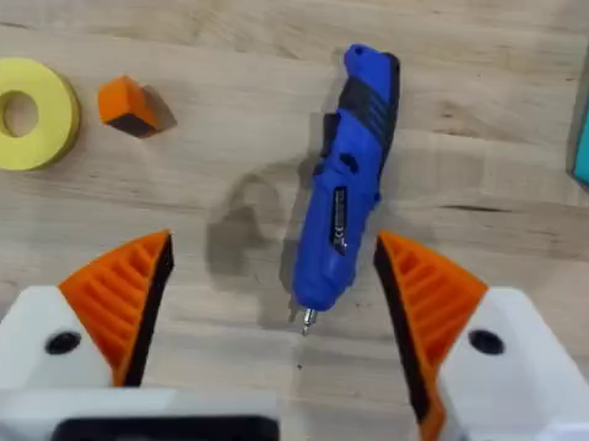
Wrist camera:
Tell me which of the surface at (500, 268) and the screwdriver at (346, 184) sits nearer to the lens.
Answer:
screwdriver at (346, 184)
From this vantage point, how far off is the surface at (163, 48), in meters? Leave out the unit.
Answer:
0.358
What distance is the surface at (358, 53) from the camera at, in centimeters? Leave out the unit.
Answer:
34.1
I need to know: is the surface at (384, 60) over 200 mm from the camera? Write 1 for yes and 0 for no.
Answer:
1
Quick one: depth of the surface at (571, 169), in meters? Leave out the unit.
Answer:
0.392
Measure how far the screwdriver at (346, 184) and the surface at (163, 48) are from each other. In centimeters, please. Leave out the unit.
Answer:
18.6
